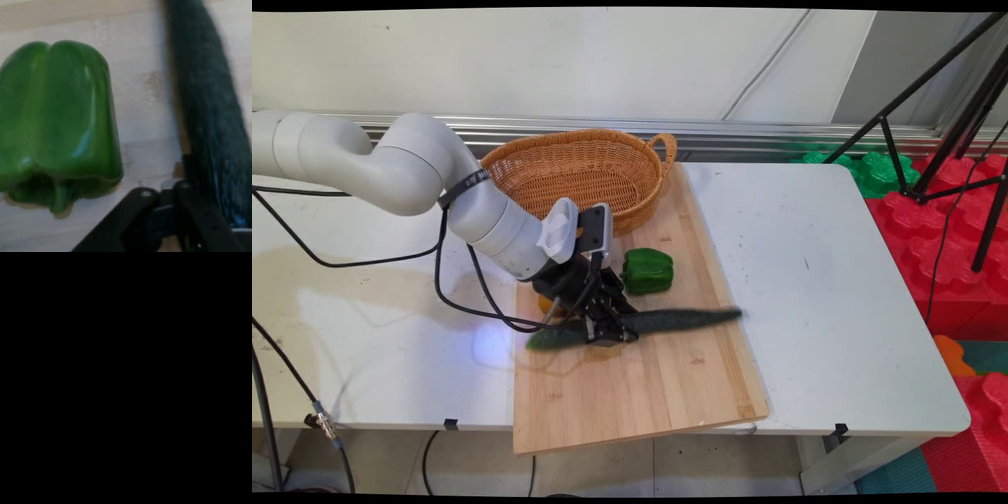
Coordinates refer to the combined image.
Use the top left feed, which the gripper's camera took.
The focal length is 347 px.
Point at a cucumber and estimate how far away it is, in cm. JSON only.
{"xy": [208, 91], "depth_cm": 16.8}
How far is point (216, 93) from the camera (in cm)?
16.7
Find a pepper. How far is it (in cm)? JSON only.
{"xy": [49, 119], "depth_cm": 16.3}
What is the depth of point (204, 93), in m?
0.168
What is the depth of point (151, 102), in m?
0.232
